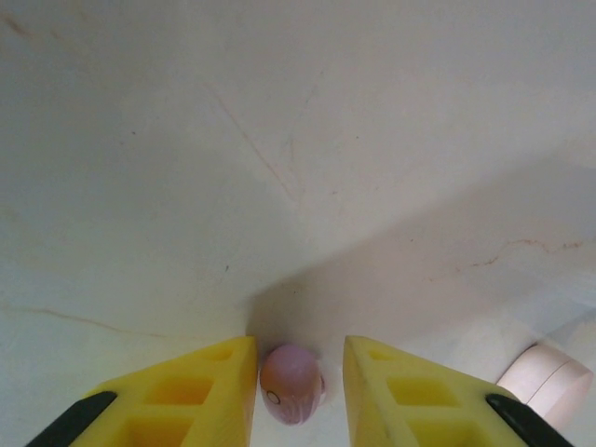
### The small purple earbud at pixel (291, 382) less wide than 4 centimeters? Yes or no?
Yes.

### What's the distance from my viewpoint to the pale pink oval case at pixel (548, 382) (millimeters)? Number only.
173

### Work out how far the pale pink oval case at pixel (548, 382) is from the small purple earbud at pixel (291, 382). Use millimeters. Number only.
155

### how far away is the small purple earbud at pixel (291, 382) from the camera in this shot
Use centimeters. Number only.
8.7

